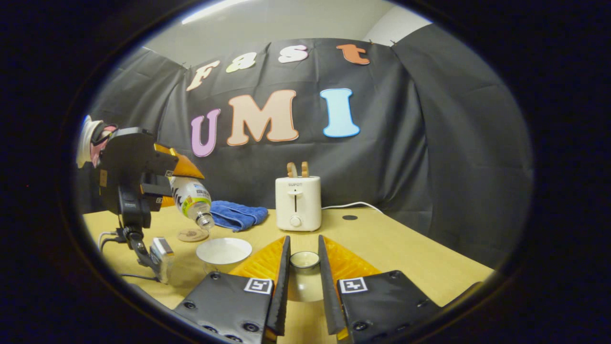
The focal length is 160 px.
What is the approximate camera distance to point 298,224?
1.428 ft

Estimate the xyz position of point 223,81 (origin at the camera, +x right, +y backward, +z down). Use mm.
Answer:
(-614, -817, -788)

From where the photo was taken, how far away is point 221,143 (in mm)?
813

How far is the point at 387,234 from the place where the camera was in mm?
384

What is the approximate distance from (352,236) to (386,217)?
237mm

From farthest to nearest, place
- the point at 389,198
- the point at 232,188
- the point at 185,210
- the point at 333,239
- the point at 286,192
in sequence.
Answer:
1. the point at 232,188
2. the point at 389,198
3. the point at 286,192
4. the point at 333,239
5. the point at 185,210

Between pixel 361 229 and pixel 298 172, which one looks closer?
pixel 361 229

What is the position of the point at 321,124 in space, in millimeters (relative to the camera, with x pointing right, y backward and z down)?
(80, -771, -304)

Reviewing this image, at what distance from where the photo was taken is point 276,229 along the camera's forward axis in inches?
19.16

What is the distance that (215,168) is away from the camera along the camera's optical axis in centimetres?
82.3

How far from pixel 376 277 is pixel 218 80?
138.1cm

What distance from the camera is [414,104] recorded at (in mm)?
641

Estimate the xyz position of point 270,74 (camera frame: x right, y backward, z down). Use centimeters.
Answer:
(-23.4, -77.8, -74.7)

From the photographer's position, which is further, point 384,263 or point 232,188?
point 232,188

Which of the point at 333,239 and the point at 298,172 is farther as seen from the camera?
the point at 298,172

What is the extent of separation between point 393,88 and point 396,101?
110 millimetres

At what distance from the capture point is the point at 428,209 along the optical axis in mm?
614

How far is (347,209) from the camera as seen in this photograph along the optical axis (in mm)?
749

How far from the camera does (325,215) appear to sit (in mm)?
648

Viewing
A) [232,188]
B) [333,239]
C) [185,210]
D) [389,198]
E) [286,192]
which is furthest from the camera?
[232,188]

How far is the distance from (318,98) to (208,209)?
816mm

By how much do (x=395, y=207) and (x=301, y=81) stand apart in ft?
3.20

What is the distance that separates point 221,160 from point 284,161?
0.40 m
